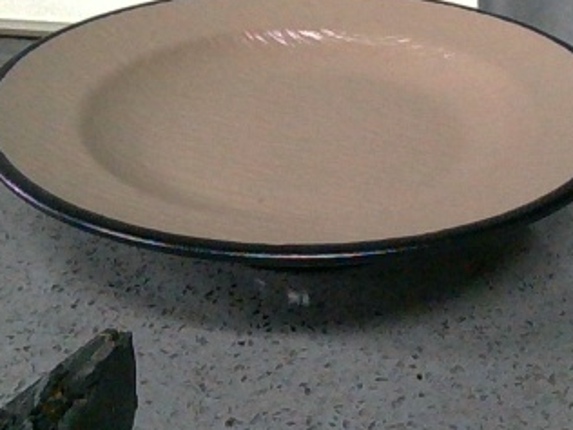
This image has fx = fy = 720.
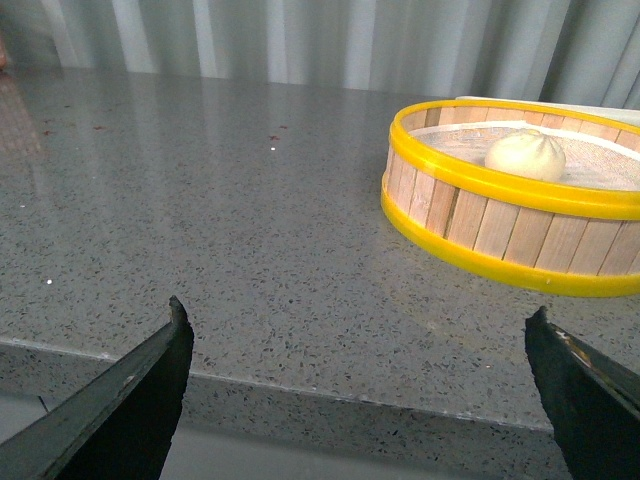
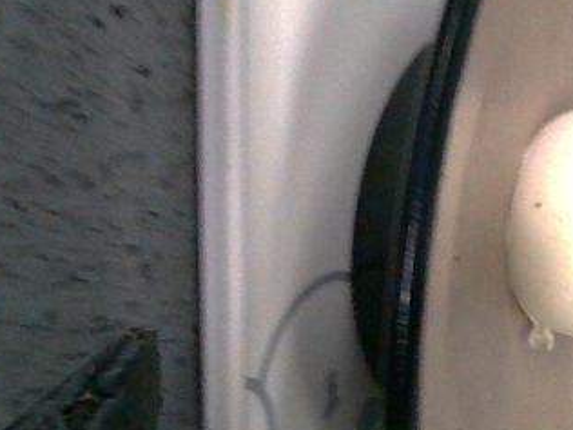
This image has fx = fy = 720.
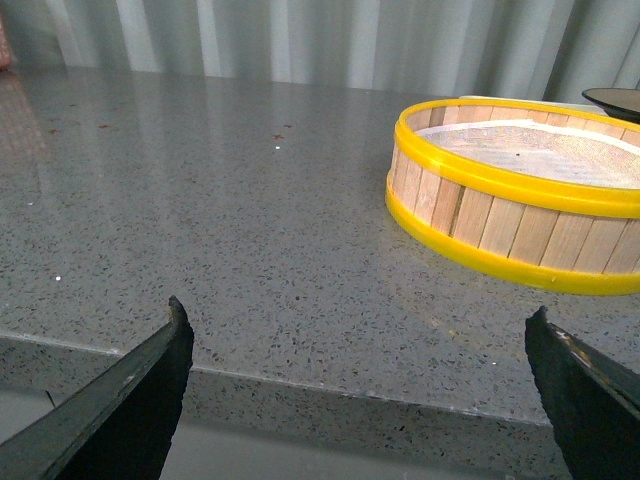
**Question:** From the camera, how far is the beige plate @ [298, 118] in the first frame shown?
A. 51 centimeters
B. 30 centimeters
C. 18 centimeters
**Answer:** B. 30 centimeters

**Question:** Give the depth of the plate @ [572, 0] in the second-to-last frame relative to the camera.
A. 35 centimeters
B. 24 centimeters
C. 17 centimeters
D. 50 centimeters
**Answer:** C. 17 centimeters

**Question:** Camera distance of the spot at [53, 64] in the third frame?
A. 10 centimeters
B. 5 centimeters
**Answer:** A. 10 centimeters

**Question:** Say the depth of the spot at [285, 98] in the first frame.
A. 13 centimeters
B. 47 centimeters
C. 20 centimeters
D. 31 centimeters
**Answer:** D. 31 centimeters

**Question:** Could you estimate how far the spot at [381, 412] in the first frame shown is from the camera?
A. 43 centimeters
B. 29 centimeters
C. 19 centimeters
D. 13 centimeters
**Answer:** C. 19 centimeters

